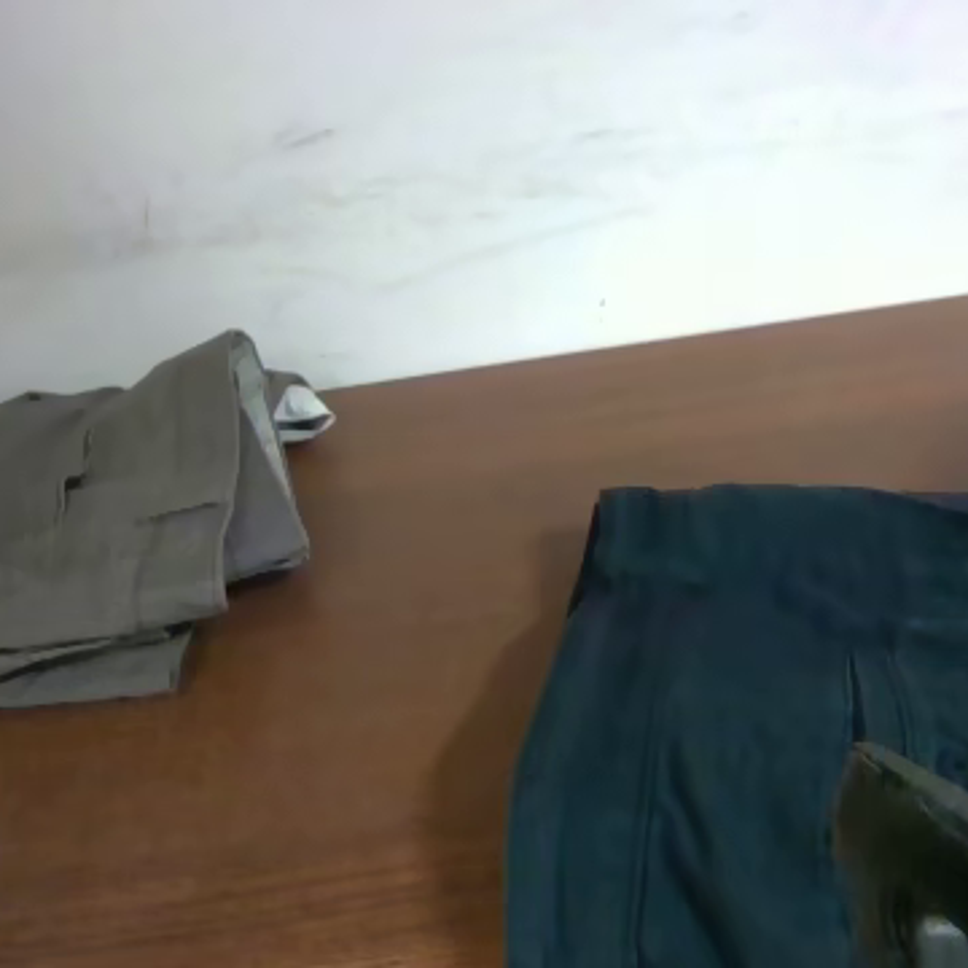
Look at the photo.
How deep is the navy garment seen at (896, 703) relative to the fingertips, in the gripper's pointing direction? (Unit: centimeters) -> Around 16.6 cm.
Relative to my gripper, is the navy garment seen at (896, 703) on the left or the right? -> Right.
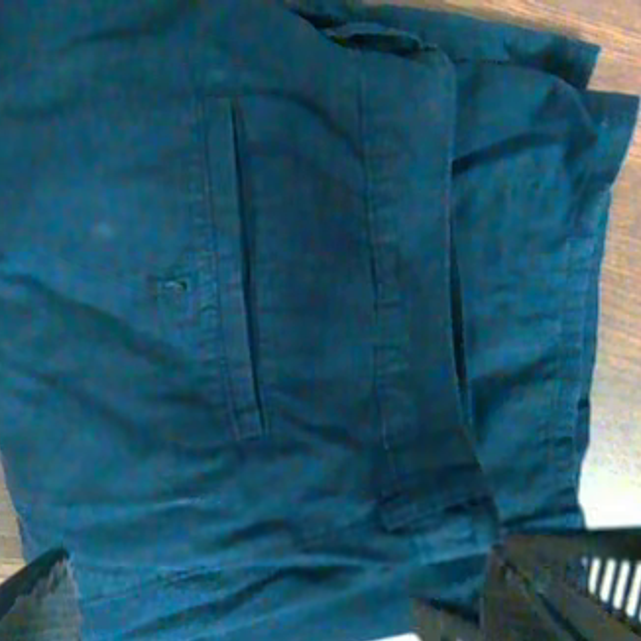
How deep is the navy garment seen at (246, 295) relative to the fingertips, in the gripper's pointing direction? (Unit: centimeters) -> Around 18.5 cm.
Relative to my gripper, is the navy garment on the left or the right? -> Left.
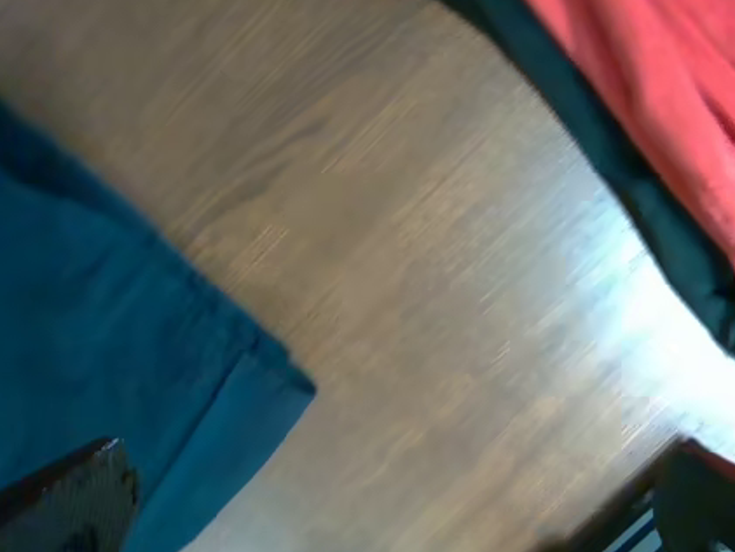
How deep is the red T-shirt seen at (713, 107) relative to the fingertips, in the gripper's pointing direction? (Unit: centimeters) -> Around 25.7 cm.
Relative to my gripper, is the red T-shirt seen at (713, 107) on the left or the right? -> Right.
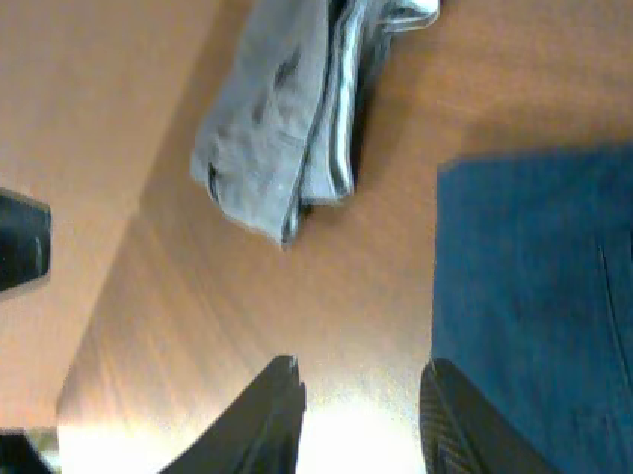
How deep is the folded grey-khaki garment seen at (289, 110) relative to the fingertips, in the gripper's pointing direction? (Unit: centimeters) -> Around 33.8 cm.
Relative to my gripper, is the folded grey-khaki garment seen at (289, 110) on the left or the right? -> Left.
